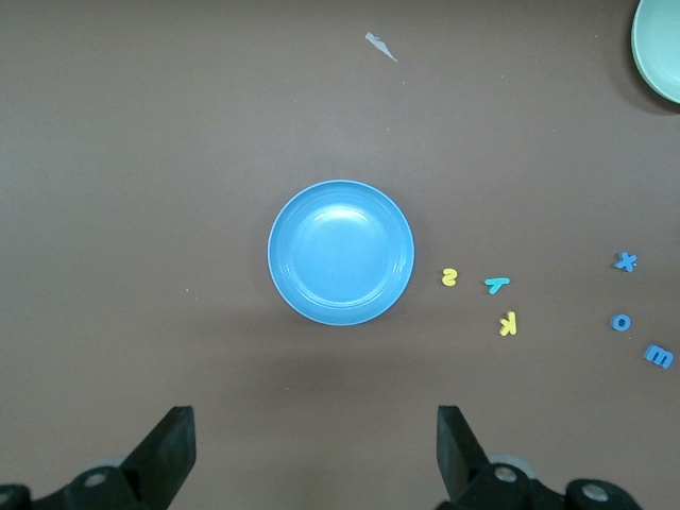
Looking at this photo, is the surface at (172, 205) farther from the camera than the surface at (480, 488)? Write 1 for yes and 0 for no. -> 1
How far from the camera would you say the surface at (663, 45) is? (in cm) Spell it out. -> Fifty-five centimetres.
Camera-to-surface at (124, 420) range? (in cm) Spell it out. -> Sixty centimetres.
